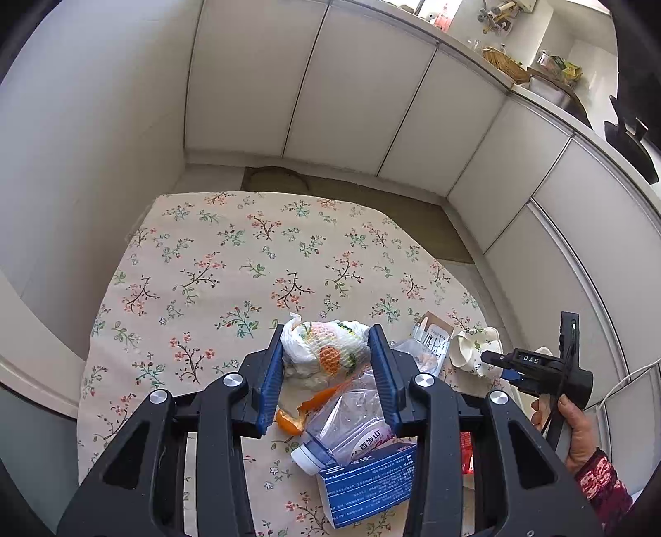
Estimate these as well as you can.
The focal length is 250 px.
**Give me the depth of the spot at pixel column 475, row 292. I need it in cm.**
88.8 cm

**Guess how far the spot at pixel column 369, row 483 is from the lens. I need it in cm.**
17.0 cm

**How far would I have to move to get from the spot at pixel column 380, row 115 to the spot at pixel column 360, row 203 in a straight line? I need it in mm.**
365 mm

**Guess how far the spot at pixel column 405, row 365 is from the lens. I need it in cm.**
9.2 cm

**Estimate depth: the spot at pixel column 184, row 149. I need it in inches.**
31.1 in

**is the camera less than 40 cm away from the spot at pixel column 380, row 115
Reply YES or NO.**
NO

